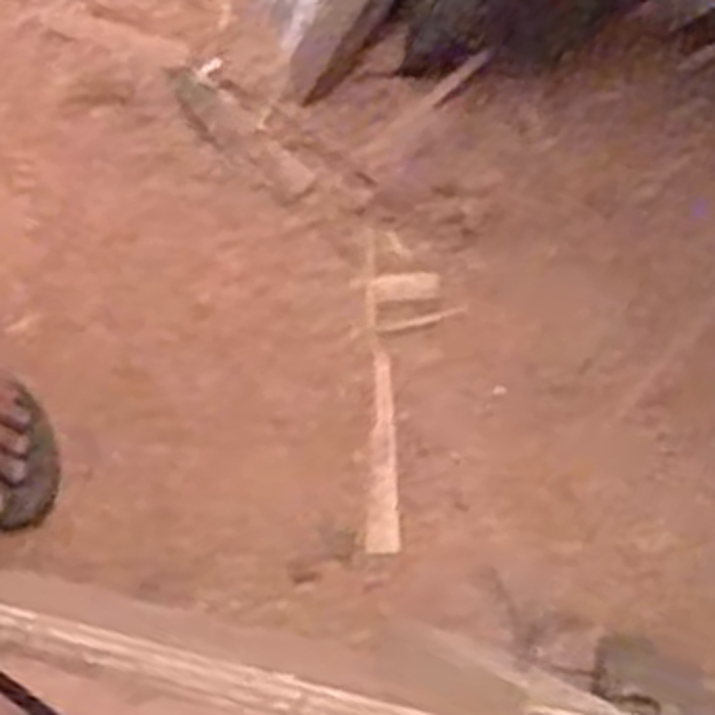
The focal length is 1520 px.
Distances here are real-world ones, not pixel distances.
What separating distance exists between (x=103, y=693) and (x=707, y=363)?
2.545 feet

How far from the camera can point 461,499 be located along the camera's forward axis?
1.276m

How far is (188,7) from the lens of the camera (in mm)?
1313

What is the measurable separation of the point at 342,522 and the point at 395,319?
0.177 meters

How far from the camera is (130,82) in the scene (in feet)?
4.364

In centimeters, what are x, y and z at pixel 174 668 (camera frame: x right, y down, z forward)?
(-6.7, 11.3, 56.4)

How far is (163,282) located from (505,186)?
311 mm

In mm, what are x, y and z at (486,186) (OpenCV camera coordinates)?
(110, -146, 1295)

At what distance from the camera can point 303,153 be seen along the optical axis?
4.301 ft

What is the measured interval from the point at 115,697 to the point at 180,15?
0.865 metres

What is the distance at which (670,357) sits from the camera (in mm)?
1238

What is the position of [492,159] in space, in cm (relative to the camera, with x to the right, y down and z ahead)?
(11.5, -16.8, 128.8)

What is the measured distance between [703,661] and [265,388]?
1.366ft

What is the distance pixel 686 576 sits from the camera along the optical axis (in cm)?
119.2

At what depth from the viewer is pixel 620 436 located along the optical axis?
123.9cm

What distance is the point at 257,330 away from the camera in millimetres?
1329

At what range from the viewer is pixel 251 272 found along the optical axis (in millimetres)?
1334

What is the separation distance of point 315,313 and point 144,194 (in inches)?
7.34
